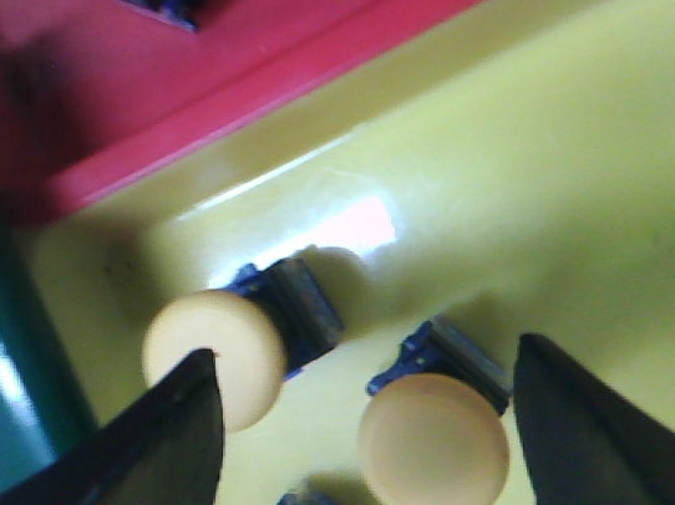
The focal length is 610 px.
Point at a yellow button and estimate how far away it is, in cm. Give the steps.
Position in the image: (432, 442)
Edges: (359, 450), (507, 450)
Apparent span = 507 - 359 = 148 px
Physical span ~ 3.6 cm
Depth = focal length * physical span / apparent span = 610 * 3.6 / 148 = 14.8 cm
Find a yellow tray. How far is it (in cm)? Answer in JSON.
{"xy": [543, 168], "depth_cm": 21.4}
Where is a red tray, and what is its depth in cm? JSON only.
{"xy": [92, 93], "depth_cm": 24.2}
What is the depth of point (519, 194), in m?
0.22
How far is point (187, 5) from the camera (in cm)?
21.7
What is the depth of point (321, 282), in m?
0.23
